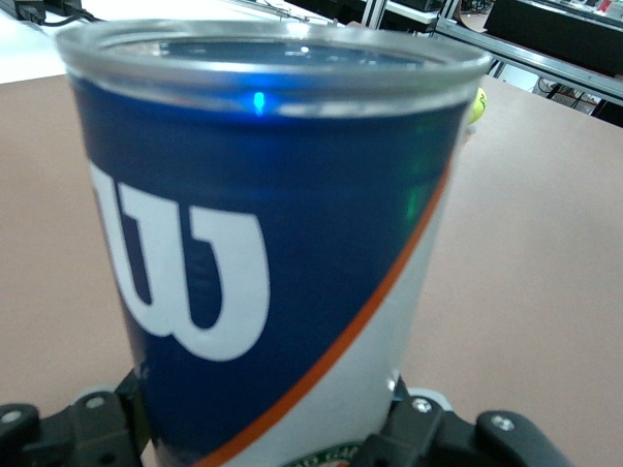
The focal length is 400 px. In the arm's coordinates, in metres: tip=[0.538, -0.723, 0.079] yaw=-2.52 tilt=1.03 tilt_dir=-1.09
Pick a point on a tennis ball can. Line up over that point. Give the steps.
Tennis ball can: pixel (270, 157)
Going straight down, the gripper lands at: (244, 456)
Offset right in the picture ≈ -0.019 m (measured parallel to the ground, though from here the point appears right of the landing spot)
Offset up in the picture ≈ -0.033 m (measured parallel to the ground, though from here the point appears above the landing spot)
Picture right, in the arm's axes = (cos(yaw), sin(yaw)) = (cos(-2.52), sin(-2.52)) = (-0.813, -0.582)
Picture up, in the arm's axes = (-sin(yaw), cos(yaw)) = (0.582, -0.813)
Move = offset right * picture right + offset up * picture up = -0.019 * (-0.813, -0.582) + (-0.033) * (0.582, -0.813) = (-0.004, 0.038) m
Target = tip + move = (0.538, -0.723) + (-0.004, 0.038) = (0.534, -0.685) m
Distance to move = sqrt((-0.004)^2 + 0.038^2) = 0.038 m
Lined up already (within 0.02 m)? 0.038 >= 0.02, so no
